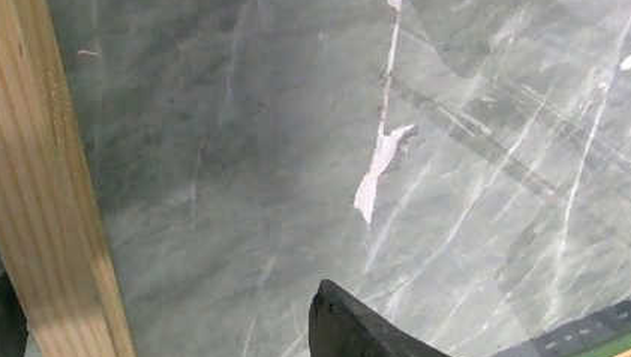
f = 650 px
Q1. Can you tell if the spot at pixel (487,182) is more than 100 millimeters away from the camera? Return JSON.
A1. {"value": true}

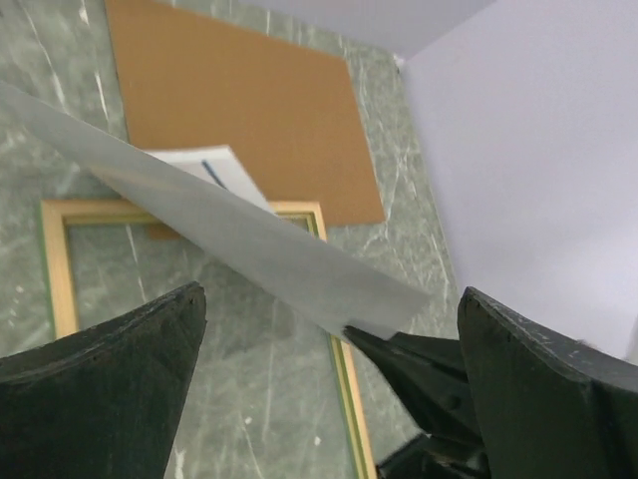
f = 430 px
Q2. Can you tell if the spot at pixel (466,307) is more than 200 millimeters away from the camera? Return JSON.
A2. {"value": false}

